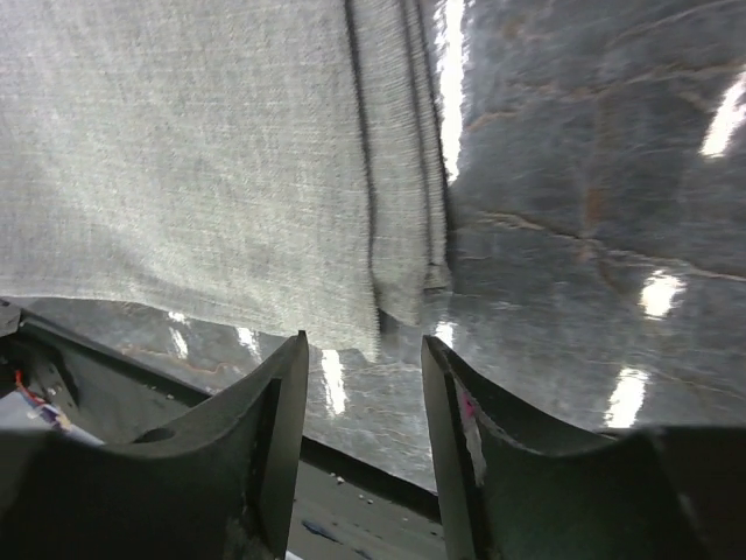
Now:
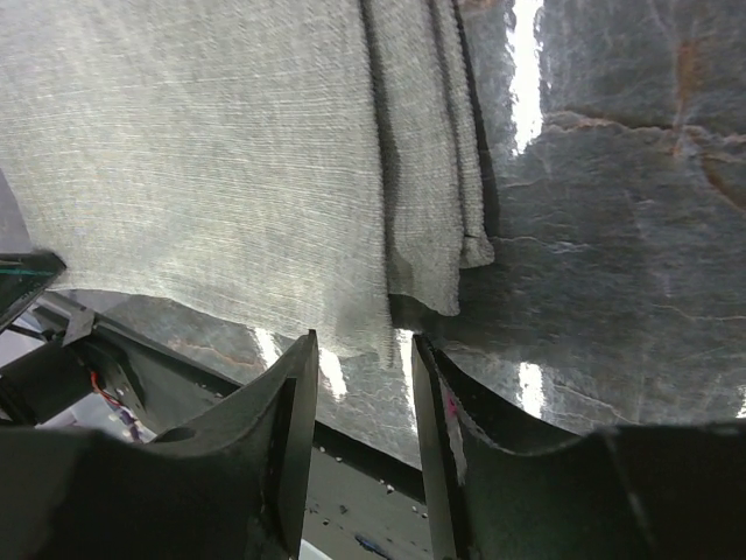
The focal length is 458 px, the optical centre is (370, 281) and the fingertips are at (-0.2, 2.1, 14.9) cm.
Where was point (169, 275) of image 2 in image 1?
[147, 278]
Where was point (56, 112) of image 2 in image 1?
[20, 113]
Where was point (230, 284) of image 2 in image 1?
[208, 288]
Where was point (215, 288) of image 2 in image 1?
[194, 292]
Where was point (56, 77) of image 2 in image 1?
[23, 80]
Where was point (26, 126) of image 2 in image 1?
out of view
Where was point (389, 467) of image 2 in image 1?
[342, 462]
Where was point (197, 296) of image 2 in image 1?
[176, 299]
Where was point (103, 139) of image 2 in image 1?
[70, 145]
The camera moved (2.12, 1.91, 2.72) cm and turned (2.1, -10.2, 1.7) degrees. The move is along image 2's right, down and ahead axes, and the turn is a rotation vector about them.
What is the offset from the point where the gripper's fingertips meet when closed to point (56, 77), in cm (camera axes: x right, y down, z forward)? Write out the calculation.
In image 1: (23, 80)
Lens distortion: small
Corrected for the turn = (23, 80) rotated by (-2.1, 10.2, -1.7) degrees = (136, 128)
Disparity in x = 136 - 56 = 80 px
Pixels from centre = 136 - 370 = -234 px
Depth = (focal length * move right - pixels from centre * move ahead) / disparity = (458 * 2.12 - (-234) * 2.72) / 80 = (970.96 - (-636.48)) / 80 = 1607.44 / 80 = 20.1 cm
Right of the camera: about -14.0 cm
Down from the camera: about -9.1 cm
From the fingertips = (right, down, depth) - fingertips = (-14.0, -9.1, 20.1) - (-0.2, 2.1, 14.9) = (-13.8, -11.2, 5.2) cm
Would the fingertips close on that exact spot? no
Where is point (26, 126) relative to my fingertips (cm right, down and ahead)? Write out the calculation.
In image 1: out of view, so can't triangulate
Depth by eye: about 24.3 cm
Right of the camera: about -18.6 cm
Down from the camera: about -8.3 cm
From the fingertips = (right, down, depth) - fingertips = (-18.6, -8.3, 24.3) - (-0.2, 2.1, 14.9) = (-18.4, -10.4, 9.4) cm
Would the fingertips close on that exact spot? no
